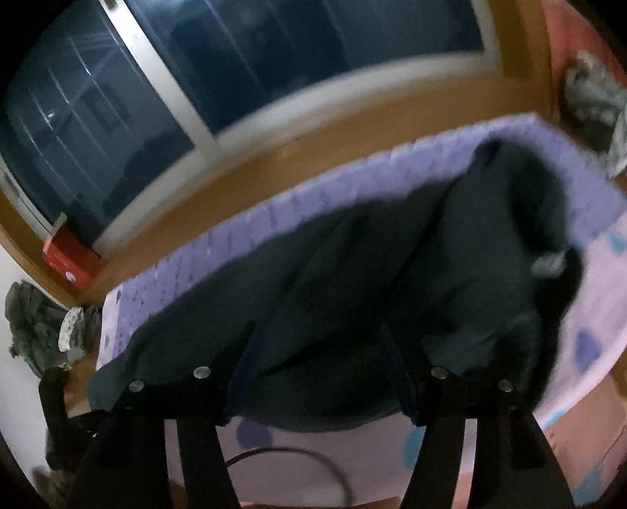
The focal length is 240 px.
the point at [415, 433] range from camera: 138 millimeters
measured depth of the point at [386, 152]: 352 millimeters
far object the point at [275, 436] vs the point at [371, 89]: The point at [371, 89]
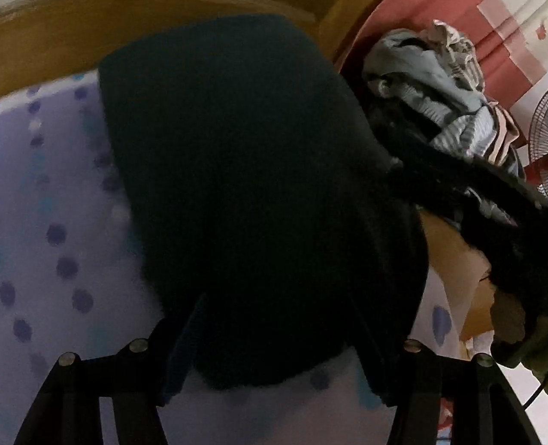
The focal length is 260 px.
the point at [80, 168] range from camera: 133 millimeters
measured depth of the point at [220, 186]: 133 millimeters
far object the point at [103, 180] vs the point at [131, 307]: The point at [103, 180]
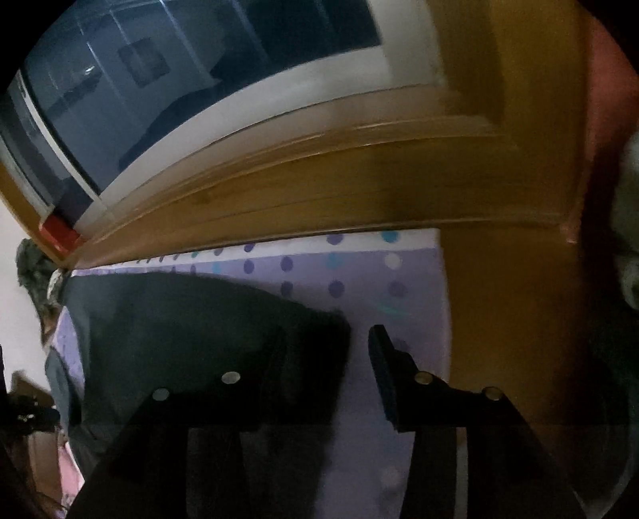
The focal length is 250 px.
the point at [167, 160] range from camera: 283 millimeters
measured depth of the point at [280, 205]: 181 millimeters
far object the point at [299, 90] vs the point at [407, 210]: The point at [299, 90]
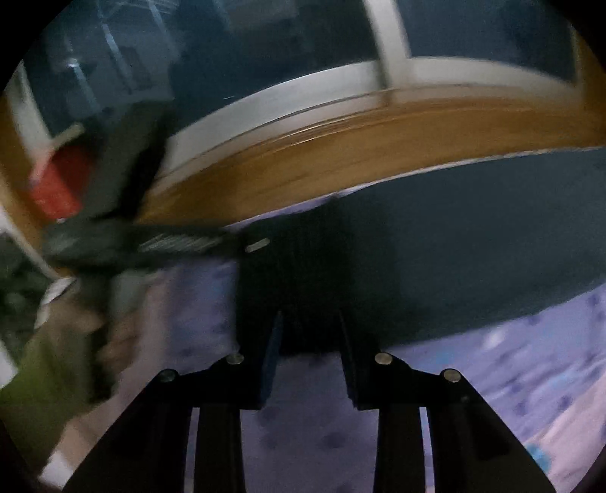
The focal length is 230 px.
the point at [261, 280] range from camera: 162 millimeters
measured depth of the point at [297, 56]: 240 millimeters
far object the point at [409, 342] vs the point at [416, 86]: The point at [416, 86]
